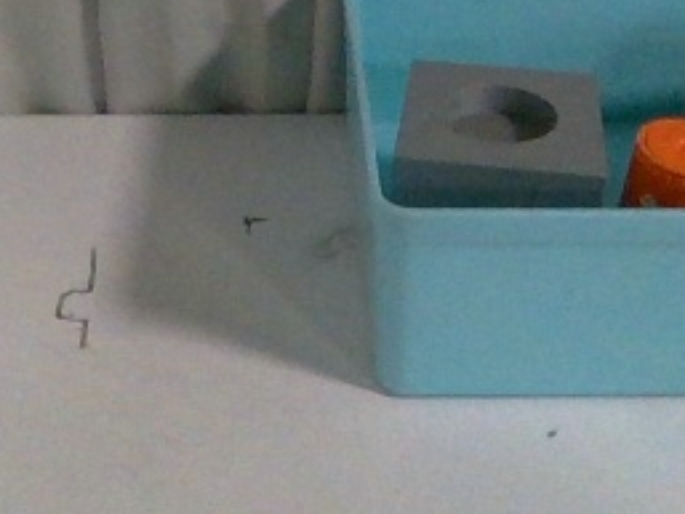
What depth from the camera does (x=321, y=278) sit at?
0.517 meters

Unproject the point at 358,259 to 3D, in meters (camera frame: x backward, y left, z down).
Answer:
(-0.530, -0.007, 0.000)

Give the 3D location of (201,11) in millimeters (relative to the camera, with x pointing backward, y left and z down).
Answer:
(-581, 79, -137)

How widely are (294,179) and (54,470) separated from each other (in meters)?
0.221

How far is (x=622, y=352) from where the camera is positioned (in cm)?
44.4

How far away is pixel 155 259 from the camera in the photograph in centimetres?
52.2

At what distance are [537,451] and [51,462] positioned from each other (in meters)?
0.192

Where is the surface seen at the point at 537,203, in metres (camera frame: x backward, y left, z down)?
(-0.449, -0.080, -0.023)

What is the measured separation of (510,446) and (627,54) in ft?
0.901

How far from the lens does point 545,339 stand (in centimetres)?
43.6

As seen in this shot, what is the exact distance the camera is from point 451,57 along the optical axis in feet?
1.986

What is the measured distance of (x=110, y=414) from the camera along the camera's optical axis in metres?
0.443

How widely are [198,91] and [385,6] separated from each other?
12.3 centimetres

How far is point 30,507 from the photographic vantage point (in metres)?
0.406

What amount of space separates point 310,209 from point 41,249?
0.139 metres

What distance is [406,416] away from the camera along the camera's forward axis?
1.479 feet

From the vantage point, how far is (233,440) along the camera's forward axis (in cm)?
43.7

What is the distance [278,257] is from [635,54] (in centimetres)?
24.7

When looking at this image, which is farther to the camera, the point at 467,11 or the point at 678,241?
the point at 467,11
